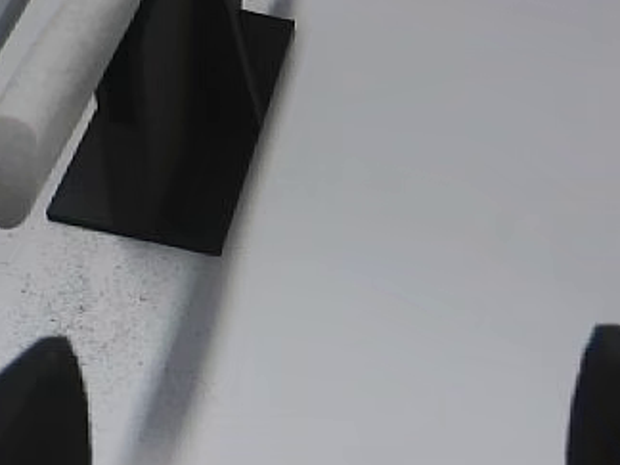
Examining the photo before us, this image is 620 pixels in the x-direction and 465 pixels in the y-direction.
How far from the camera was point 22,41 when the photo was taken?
48.7 centimetres

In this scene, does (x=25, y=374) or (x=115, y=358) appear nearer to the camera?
(x=25, y=374)

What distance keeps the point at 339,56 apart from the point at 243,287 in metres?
0.155

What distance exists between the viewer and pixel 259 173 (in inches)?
17.69

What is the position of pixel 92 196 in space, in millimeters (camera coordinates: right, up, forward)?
(-97, 16, 426)

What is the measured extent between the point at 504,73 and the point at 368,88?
77 mm

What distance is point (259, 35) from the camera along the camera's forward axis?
0.499m

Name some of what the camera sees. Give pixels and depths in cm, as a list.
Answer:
- stand (180, 159): 43.1 cm

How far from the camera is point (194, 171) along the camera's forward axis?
1.445 ft

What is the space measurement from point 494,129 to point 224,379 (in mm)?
196

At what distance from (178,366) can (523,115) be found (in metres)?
0.225

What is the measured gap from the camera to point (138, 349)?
1.279 ft

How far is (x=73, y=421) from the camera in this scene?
0.366ft

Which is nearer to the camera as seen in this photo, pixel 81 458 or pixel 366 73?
pixel 81 458

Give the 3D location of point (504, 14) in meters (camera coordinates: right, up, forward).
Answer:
(0.111, 0.125, 0.533)

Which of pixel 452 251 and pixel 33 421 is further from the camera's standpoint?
pixel 452 251

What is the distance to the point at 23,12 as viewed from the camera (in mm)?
499

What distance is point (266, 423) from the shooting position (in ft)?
1.233
